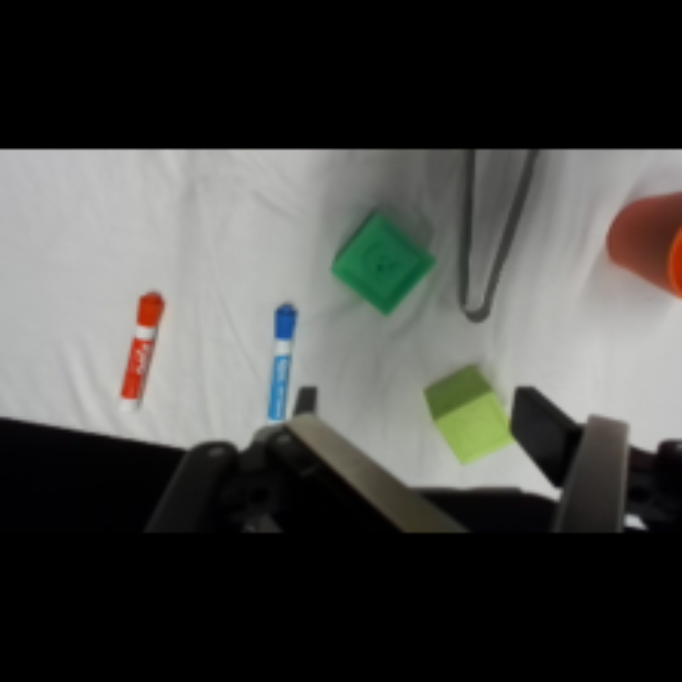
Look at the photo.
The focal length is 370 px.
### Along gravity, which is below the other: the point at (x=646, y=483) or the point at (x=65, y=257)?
the point at (x=65, y=257)

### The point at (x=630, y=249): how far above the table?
2.9 cm

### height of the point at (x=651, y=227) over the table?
4.1 cm

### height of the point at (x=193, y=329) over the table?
0.0 cm

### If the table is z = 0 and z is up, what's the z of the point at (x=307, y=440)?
24.0 cm

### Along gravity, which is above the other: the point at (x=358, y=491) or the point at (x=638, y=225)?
the point at (x=358, y=491)

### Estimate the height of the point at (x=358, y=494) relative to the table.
26.0 cm

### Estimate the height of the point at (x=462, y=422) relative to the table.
4.8 cm

